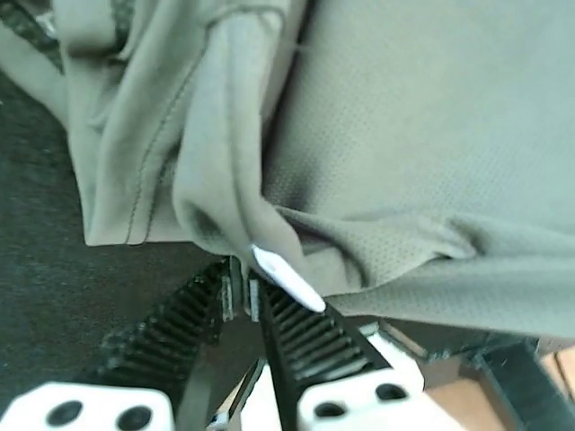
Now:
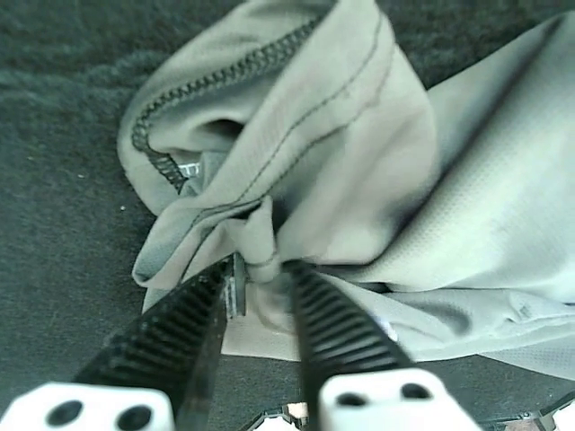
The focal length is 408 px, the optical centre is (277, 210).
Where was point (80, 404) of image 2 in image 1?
on the gripper
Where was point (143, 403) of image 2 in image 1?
on the gripper
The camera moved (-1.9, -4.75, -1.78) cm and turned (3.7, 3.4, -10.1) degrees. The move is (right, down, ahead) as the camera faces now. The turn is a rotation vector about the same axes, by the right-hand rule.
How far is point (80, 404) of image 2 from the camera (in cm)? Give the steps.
In image 1: it moves with the camera, so can't triangulate
Depth ≈ 7.2 cm
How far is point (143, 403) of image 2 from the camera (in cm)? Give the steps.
In image 1: it moves with the camera, so can't triangulate
Depth ≈ 7.2 cm
